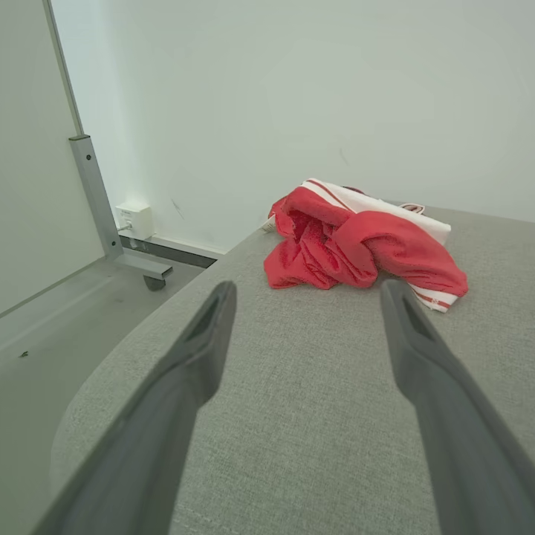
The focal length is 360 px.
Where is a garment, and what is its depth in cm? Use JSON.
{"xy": [354, 236], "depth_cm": 29.1}
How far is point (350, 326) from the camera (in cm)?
30.1
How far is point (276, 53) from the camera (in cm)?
69.5
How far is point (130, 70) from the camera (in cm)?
83.4
